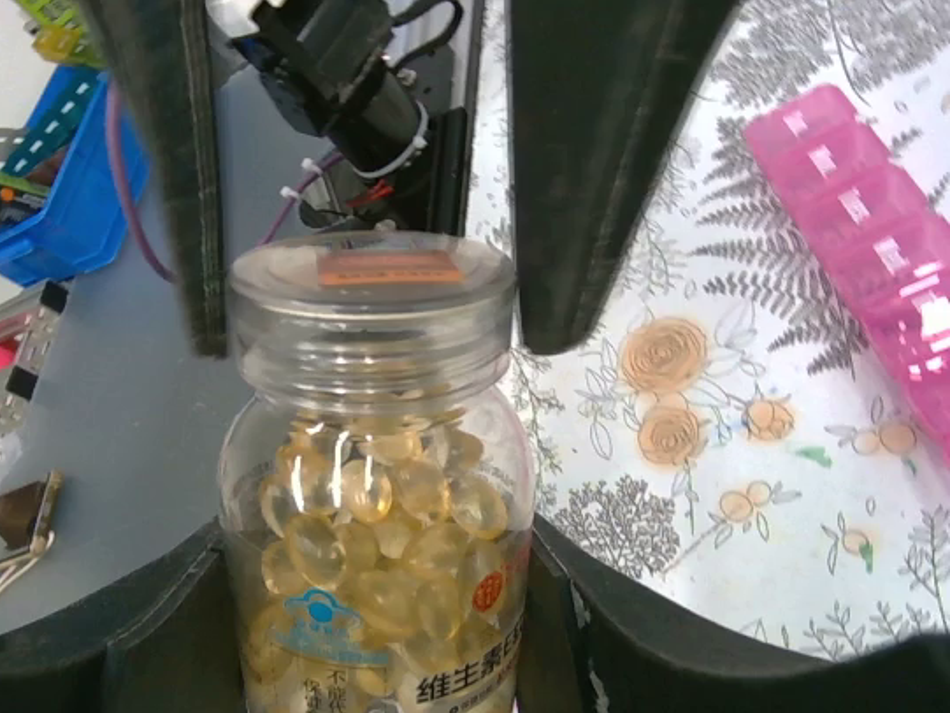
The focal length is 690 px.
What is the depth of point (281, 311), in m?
0.081
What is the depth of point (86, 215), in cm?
70.4
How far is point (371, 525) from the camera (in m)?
0.091
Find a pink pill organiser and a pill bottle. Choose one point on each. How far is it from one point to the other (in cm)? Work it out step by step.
Pink pill organiser: pixel (873, 232), depth ~ 26.4 cm
Pill bottle: pixel (378, 462), depth ~ 9.0 cm
Difference across the image ~ 20.5 cm
Depth difference = 26.4 - 9.0 = 17.4 cm
Total distance = sqrt(difference across the image**2 + depth difference**2) = sqrt(20.5**2 + 17.4**2) = 26.9 cm
